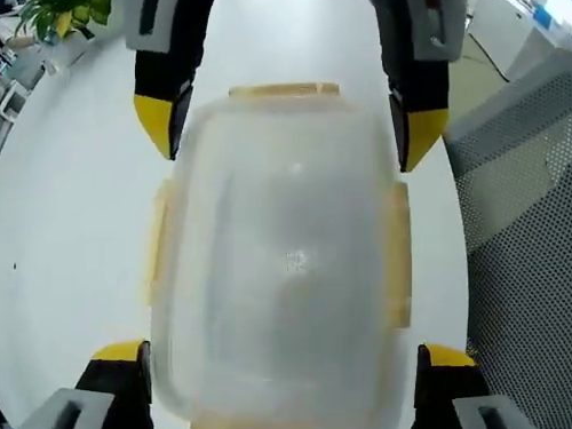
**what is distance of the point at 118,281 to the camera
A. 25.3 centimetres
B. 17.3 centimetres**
B

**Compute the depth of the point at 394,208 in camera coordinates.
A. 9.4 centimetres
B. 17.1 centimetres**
B

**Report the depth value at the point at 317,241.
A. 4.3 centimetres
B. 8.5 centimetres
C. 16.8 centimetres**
C

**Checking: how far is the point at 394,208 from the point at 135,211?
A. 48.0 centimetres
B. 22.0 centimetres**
B

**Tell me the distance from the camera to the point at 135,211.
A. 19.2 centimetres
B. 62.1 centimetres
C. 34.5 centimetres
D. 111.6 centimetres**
A

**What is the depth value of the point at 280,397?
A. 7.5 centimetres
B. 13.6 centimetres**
B

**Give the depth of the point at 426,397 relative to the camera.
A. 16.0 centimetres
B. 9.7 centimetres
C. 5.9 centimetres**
C

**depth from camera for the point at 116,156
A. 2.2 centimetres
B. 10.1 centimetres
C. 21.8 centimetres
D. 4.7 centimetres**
C

